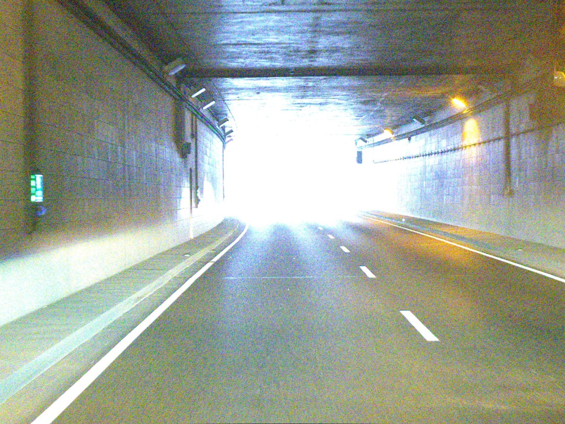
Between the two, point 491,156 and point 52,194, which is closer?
point 52,194

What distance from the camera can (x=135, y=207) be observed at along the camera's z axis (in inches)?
847

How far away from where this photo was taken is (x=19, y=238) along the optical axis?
1266 cm

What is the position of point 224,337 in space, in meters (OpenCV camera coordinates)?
(-0.60, 1.31, 12.67)

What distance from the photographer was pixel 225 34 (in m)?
24.2

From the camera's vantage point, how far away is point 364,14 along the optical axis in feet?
70.3

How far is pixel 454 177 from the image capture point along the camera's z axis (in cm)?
4625

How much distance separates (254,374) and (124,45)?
10511 millimetres

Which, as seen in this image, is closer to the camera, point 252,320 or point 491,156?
point 252,320

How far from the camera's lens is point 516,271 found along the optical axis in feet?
73.7

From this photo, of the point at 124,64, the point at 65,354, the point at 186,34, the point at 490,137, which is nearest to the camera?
the point at 65,354

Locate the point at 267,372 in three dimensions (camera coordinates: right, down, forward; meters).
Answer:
(-0.13, 1.36, 10.32)

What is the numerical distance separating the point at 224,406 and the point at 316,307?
7464 millimetres

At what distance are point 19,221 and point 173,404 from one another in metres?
4.51

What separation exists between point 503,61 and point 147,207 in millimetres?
10921

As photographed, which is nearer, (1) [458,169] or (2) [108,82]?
(2) [108,82]

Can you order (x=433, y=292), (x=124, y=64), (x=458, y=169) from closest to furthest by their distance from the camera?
(x=433, y=292), (x=124, y=64), (x=458, y=169)

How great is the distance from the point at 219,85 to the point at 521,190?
9.33m

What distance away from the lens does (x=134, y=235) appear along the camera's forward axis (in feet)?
70.5

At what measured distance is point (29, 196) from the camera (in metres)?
13.3

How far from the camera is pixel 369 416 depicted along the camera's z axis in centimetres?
830

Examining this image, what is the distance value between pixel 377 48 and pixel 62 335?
1646 centimetres

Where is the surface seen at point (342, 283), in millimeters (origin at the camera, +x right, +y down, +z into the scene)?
(989, 1163, 19832)
